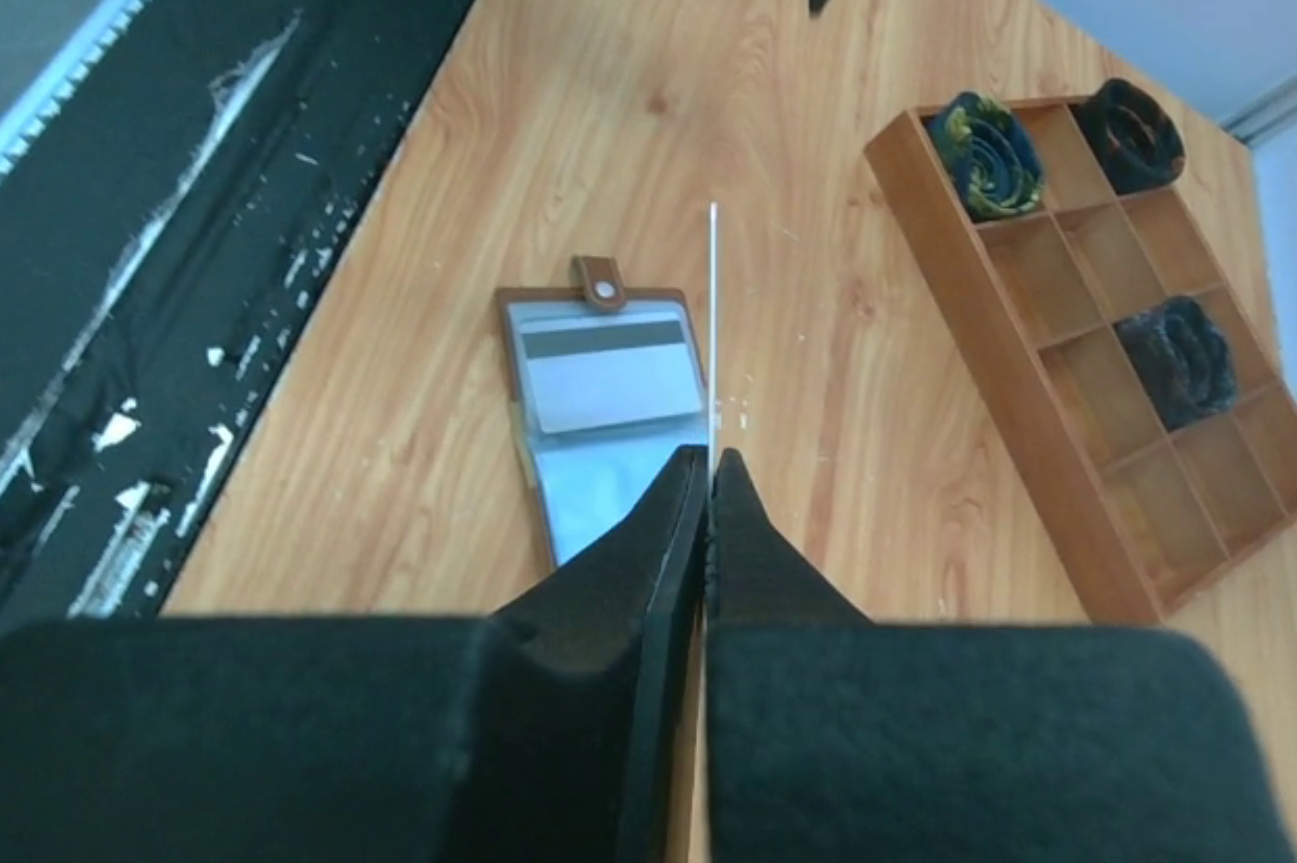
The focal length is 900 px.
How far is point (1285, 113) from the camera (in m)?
0.904
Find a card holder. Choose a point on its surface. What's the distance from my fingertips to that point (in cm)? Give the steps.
Where the fingertips would meet: at (706, 476), depth ≈ 14.9 cm
Card holder: at (605, 382), depth ≈ 42.9 cm
Ahead = object depth - fingertip depth = 42.9 - 14.9 = 28.0 cm
Right of the fingertips ≈ -5.9 cm
Down from the fingertips ≈ -0.8 cm
Total distance = sqrt(ahead^2 + right^2 + down^2) = sqrt(28.0^2 + (-5.9)^2 + (-0.8)^2) = 28.6 cm
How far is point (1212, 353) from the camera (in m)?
0.600
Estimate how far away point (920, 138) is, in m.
0.566
